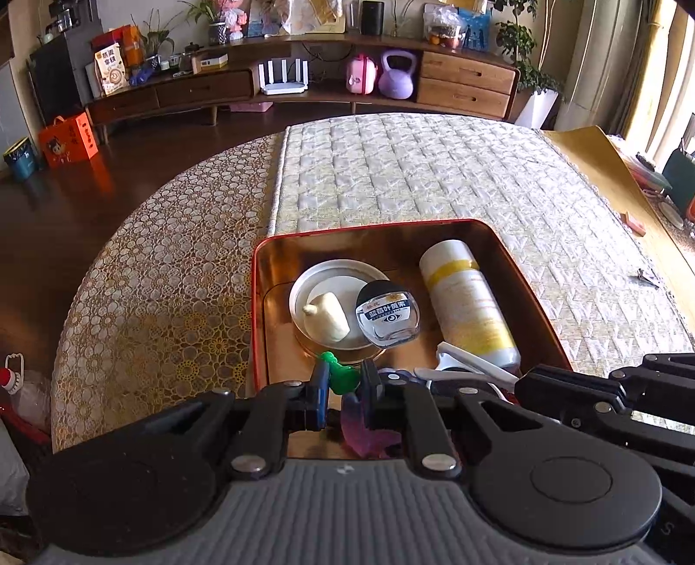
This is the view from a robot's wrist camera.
Depth of the white lid at (335,300) from the viewer?
[A] 42 centimeters [B] 186 centimeters [C] 20 centimeters [D] 89 centimeters
-> [C]
Need to know if the quilted cloth at (435,174) is further from the camera than the surface at (156,258).
[A] Yes [B] No
-> [A]
Tell me whether the long wooden cabinet at (333,94) is closer to the camera than the surface at (67,265).
[A] No [B] Yes
-> [A]
Work out how far the surface at (120,187) is from the camera's viewpoint.
[A] 77 centimeters [B] 124 centimeters
-> [B]
Quick one: the surface at (276,55) or the white-and-yellow bottle at (467,300), which is farther out from the camera?
[A] the white-and-yellow bottle at (467,300) [B] the surface at (276,55)
-> [B]
i need the depth for the green toy at (341,376)
[A] 7 centimeters [B] 14 centimeters [C] 27 centimeters
-> [B]
In terms of distance from the camera, does the surface at (230,97) exceed the surface at (157,300)?
[A] No [B] Yes
-> [B]
Determine whether the surface at (232,28) is positioned at a distance of less than 300 centimeters from the camera.
[A] Yes [B] No
-> [A]
